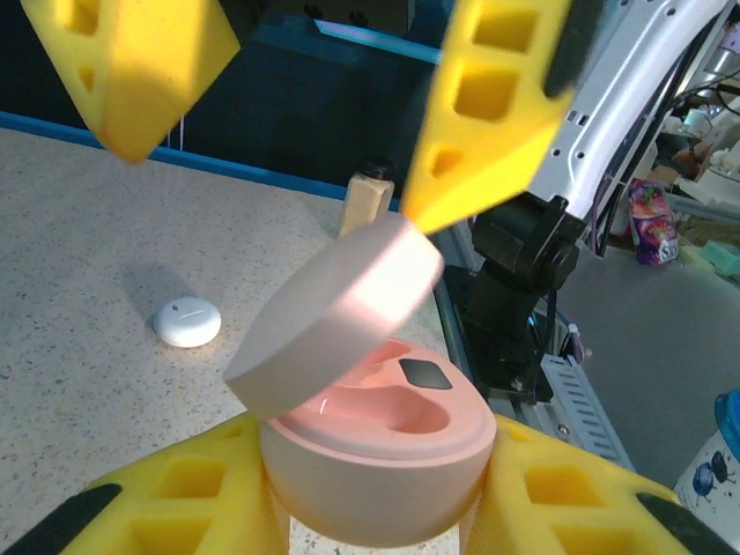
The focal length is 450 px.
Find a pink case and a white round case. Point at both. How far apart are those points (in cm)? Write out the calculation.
Pink case: pixel (382, 463), depth ≈ 5.8 cm
White round case: pixel (187, 322), depth ≈ 34.2 cm
Offset in the image plane ≈ 14.1 cm
Depth offset = 34.2 − 5.8 = 28.4 cm
Distance = √(offset in the image plane² + depth offset²) = √(14.1² + 28.4²) = 31.7 cm
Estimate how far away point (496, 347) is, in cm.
43.0
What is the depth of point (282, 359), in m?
0.060
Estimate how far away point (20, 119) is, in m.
0.638
